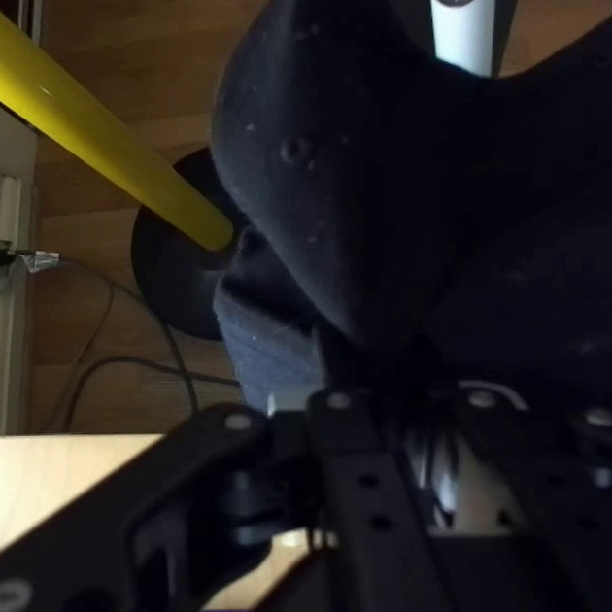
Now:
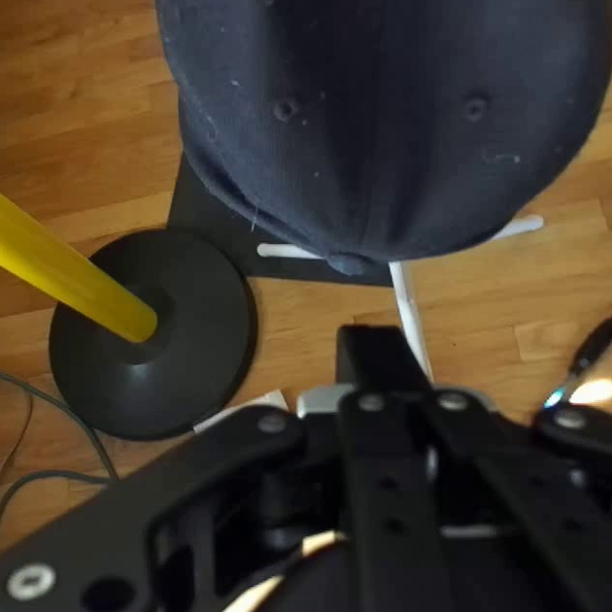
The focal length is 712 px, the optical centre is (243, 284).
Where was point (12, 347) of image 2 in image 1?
[97, 241]
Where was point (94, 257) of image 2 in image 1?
[178, 165]
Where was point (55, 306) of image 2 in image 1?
[139, 207]
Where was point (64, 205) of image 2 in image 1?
[151, 111]
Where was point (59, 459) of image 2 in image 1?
[135, 348]
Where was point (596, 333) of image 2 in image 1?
out of view
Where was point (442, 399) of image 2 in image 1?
on the gripper
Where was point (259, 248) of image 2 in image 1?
hidden
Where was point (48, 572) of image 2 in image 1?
on the gripper
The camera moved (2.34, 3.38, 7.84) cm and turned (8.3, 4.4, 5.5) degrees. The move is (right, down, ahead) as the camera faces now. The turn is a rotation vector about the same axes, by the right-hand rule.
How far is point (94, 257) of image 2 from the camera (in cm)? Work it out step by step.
Same point in image 1: (178, 165)
Lens distortion: small
With the camera's turn undone = (178, 165) rotated by (-8.3, -4.4, -5.5) degrees = (117, 278)
Disparity in x = 117 - 94 = 23 px
Pixels from centre = 117 - 243 = -126 px
Depth = (focal length × move right - pixels from centre × move ahead) / disparity = (712 × 2.34 - (-126) × 7.84) / 23 = (1666.08 - (-987.84)) / 23 = 2653.92 / 23 = 115.4 cm
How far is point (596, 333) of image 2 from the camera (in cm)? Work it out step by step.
Same point in image 1: out of view, so can't triangulate
Depth ≈ 98.7 cm
